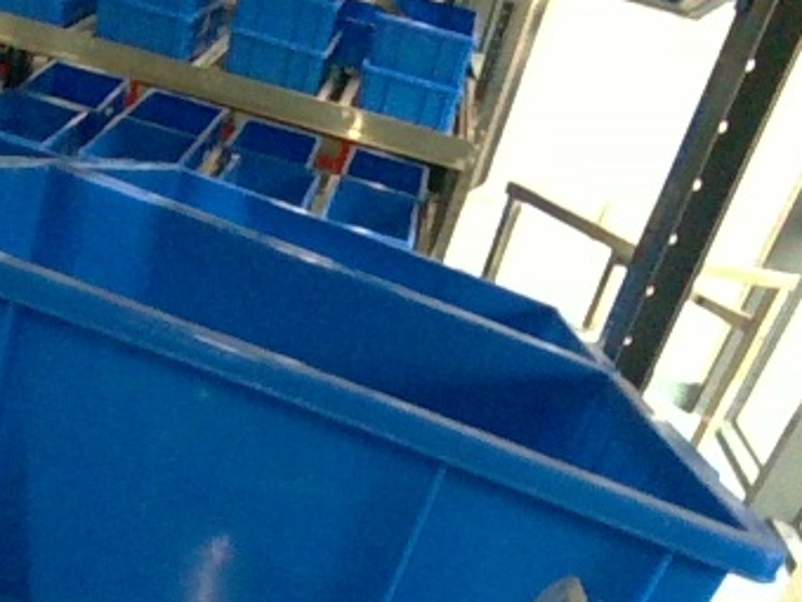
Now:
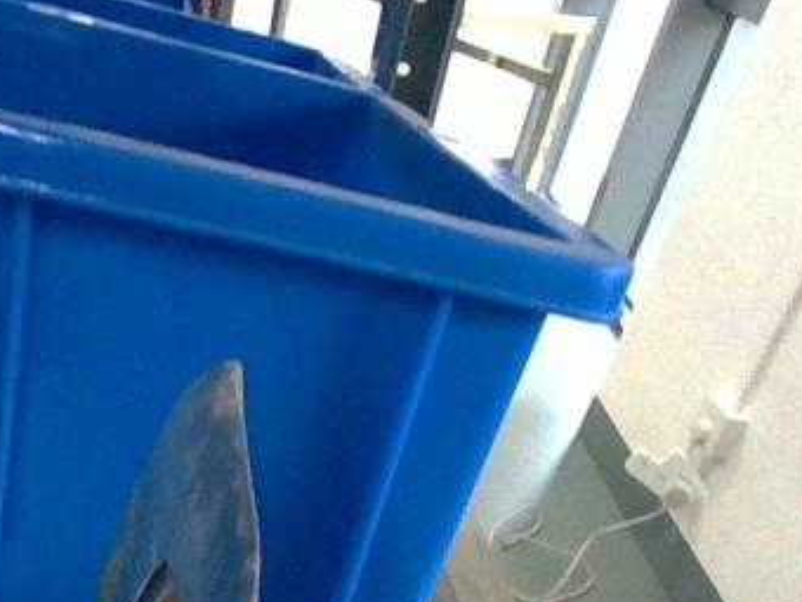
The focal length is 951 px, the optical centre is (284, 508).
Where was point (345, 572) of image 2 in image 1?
out of view
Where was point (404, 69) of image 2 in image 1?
[630, 339]
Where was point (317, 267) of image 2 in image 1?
[594, 525]
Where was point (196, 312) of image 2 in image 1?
[518, 538]
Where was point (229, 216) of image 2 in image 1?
[551, 491]
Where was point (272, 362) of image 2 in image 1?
[555, 573]
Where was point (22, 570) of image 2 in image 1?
out of view
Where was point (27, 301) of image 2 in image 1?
[425, 516]
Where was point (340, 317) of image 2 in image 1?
[602, 554]
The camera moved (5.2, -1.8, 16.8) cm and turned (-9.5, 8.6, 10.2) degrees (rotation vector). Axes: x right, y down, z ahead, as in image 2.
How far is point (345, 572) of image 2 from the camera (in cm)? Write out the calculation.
In image 1: out of view, so can't triangulate
Estimated depth ≈ 26.2 cm
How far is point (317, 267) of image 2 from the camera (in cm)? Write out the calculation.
In image 1: (594, 525)
Lens distortion: small
Corrected for the turn = (594, 525) rotated by (9.5, -8.6, -10.2) degrees = (430, 327)
Parallax in x = 430 - 317 = 113 px
Pixels from centre = 430 - 284 = 146 px
Depth = (focal length × move right - pixels from centre × move ahead) / parallax = (951 × 5.2 - 146 × 16.8) / 113 = (4945.2 - 2452.8) / 113 = 2492.4 / 113 = 22.1 cm
